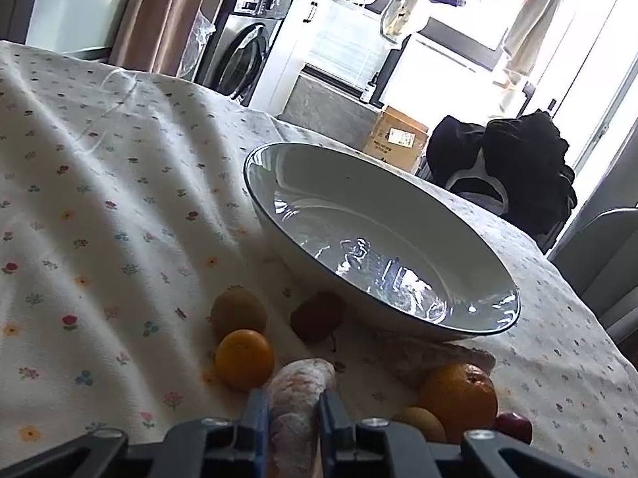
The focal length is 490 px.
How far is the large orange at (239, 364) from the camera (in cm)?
20.4
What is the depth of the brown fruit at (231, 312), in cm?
22.7
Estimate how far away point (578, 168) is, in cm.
143.8
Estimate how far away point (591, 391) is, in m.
0.332
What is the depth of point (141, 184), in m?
0.302
